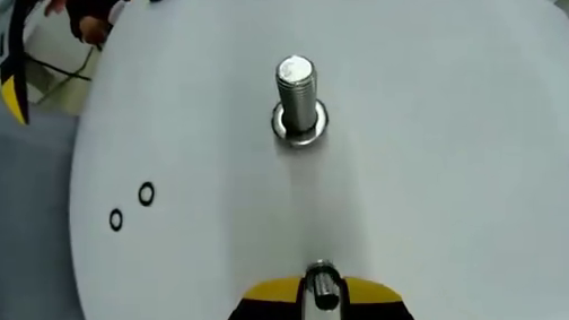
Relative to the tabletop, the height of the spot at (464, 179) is 0.0 cm.
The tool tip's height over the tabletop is 1.6 cm.
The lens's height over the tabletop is 15.2 cm.
